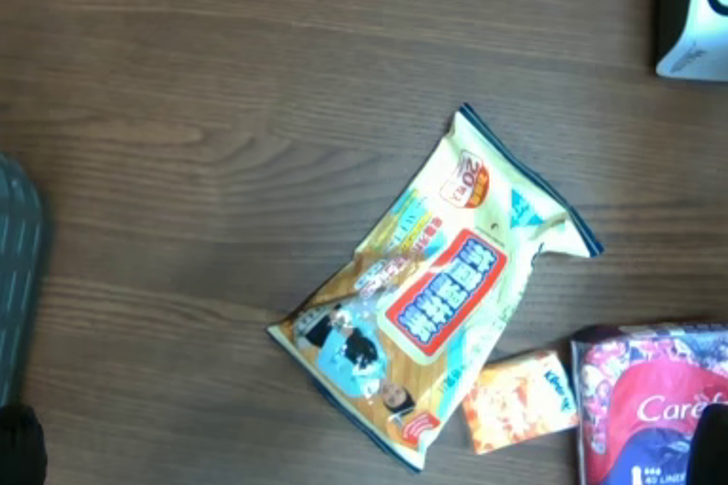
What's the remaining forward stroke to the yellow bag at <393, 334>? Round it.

0.26 meters

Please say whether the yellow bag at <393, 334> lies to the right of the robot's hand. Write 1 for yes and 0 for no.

1

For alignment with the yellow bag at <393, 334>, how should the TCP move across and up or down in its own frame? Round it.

right 0.03 meters / down 0.17 meters

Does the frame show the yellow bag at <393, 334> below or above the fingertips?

above

